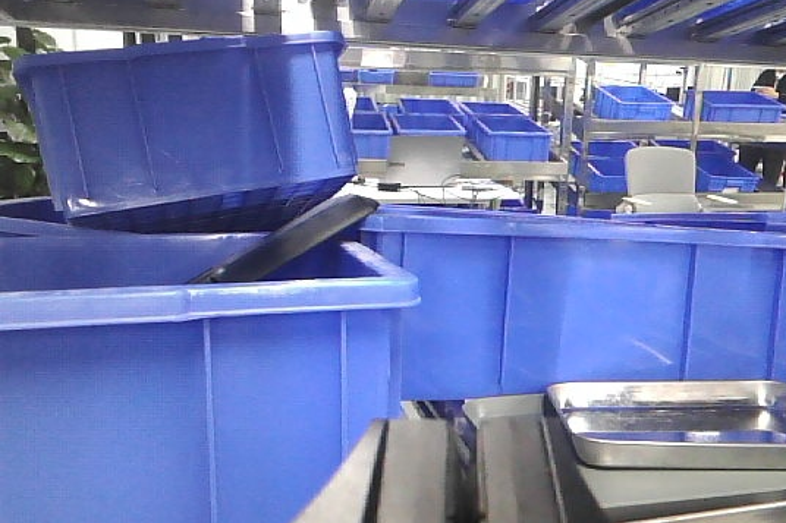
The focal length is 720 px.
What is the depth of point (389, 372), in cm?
43.7
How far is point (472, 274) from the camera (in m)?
0.672
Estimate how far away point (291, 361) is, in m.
0.410
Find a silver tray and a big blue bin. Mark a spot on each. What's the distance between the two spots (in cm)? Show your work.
Silver tray: pixel (623, 424), depth ≈ 62.4 cm
Big blue bin: pixel (535, 302), depth ≈ 67.9 cm
Difference in the image plane ≈ 12.3 cm
Depth difference = 67.9 - 62.4 = 5.5 cm
Distance = sqrt(difference in the image plane^2 + depth difference^2) = sqrt(12.3^2 + 5.5^2) = 13.5 cm
